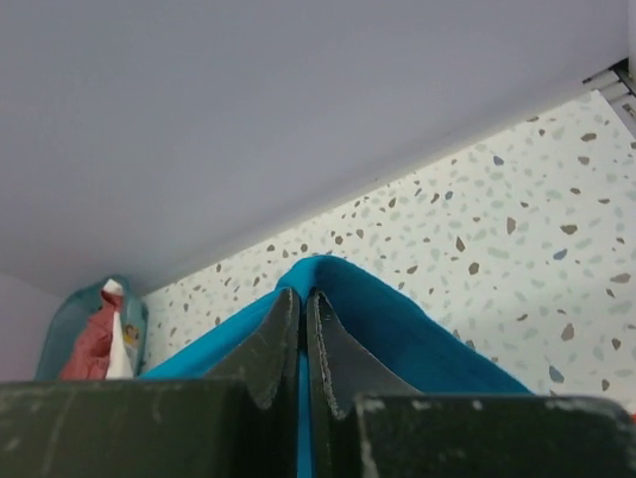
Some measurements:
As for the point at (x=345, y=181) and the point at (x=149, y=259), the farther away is the point at (x=149, y=259).
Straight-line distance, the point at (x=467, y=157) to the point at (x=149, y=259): 65cm.
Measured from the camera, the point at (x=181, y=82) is 64cm away.
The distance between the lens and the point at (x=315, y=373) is 8cm.
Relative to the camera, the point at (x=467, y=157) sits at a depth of 75cm.
